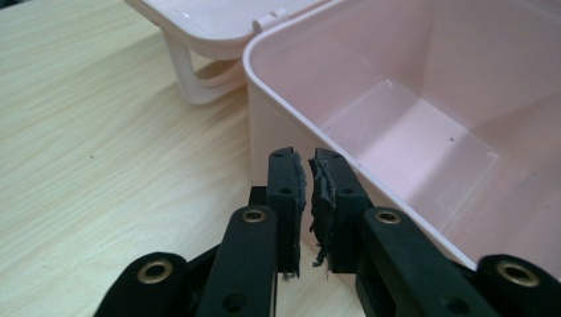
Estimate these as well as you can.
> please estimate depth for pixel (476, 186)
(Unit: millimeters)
About 259 millimeters
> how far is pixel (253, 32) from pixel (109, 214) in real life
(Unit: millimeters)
About 176 millimeters
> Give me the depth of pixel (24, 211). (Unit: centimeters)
About 21.8 centimeters
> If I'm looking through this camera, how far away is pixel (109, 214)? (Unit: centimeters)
About 22.2 centimeters
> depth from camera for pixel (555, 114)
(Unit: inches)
About 9.1 inches
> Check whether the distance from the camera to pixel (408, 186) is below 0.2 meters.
Nope
